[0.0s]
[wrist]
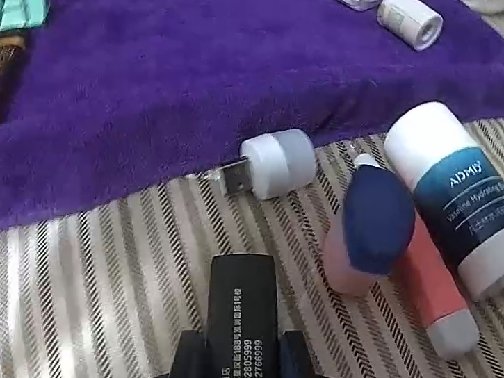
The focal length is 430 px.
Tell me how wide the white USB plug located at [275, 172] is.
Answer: 0.9 inches.
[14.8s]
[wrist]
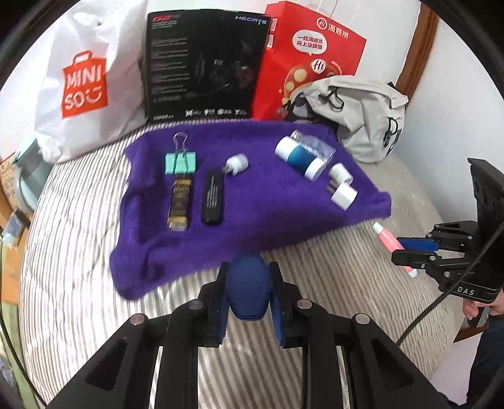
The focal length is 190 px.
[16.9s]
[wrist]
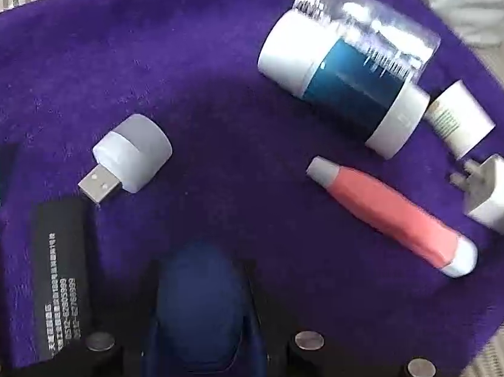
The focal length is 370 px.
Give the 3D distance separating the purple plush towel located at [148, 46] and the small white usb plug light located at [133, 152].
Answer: 3.0 inches.
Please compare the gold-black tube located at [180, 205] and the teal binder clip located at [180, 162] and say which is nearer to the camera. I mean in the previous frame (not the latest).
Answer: The gold-black tube.
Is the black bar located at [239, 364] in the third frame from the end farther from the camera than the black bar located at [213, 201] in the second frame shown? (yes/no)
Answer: No.
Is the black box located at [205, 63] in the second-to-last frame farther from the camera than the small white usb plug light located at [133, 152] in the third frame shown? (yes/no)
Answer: Yes.
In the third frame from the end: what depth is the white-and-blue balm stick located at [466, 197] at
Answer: 5.4 inches.
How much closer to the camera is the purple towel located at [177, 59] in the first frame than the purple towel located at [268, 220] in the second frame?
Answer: 1.2 inches.
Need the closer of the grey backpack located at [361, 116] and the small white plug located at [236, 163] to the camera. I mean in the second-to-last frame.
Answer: The small white plug.
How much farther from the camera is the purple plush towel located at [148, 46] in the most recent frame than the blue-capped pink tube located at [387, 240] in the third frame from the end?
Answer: 2.4 inches.
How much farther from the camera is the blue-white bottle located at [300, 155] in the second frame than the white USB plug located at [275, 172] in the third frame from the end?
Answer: 4.7 inches.
